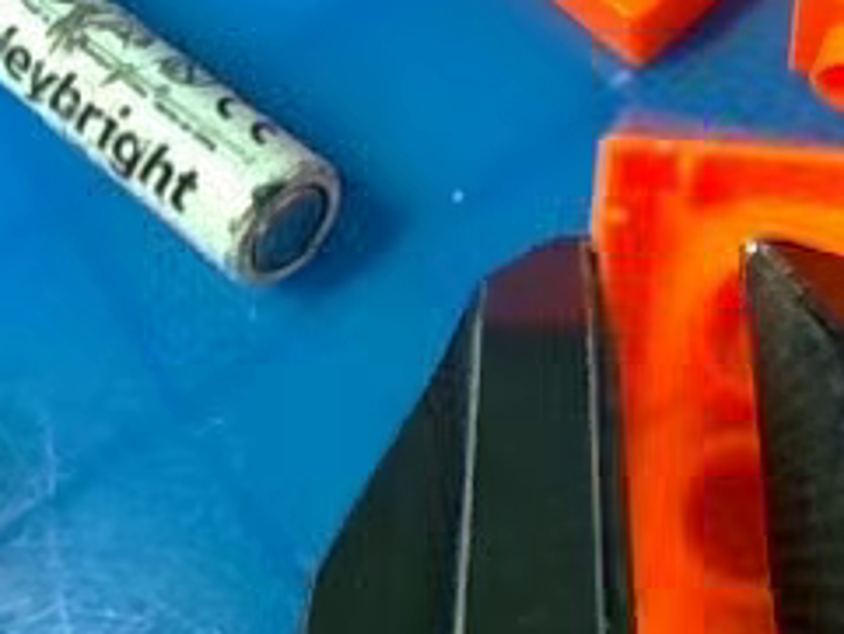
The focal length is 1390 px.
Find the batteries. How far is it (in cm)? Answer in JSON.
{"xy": [127, 103], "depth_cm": 13.2}
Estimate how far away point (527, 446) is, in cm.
7.2
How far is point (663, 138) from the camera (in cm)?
13.5
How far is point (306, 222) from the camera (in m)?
0.134
